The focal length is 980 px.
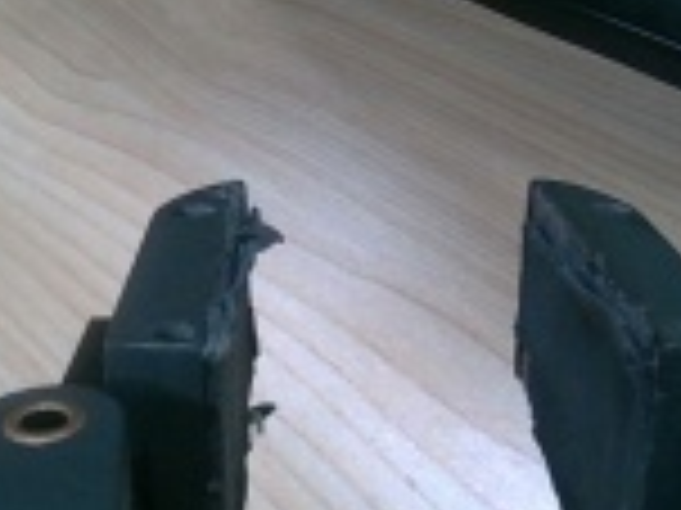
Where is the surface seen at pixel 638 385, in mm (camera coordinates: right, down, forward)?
(23, 10, 77)

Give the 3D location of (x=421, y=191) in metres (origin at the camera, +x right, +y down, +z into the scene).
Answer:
(0.019, -0.015, 0.234)

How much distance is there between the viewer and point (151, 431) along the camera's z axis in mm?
77

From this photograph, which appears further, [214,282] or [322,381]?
[322,381]

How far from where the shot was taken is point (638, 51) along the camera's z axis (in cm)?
23.3

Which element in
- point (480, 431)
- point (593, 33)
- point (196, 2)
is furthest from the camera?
point (196, 2)

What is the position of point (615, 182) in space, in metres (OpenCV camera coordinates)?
(0.062, -0.016, 0.222)

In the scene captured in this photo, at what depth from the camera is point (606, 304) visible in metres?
0.08

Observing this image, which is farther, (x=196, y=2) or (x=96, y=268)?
(x=196, y=2)

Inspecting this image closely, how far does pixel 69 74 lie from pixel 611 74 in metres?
0.15

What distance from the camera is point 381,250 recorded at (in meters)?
0.23

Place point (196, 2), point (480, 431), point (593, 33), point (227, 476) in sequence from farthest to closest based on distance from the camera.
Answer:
point (196, 2), point (593, 33), point (480, 431), point (227, 476)

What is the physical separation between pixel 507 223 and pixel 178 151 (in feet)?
0.30

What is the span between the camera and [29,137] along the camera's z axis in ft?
0.91

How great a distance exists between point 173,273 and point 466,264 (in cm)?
14.2

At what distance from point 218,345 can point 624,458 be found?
1.33 inches

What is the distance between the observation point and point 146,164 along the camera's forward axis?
260 millimetres

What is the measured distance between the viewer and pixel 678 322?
0.252 ft

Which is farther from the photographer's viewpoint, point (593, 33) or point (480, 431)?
point (593, 33)

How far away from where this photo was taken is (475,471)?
0.20 m

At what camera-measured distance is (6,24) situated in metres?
0.31
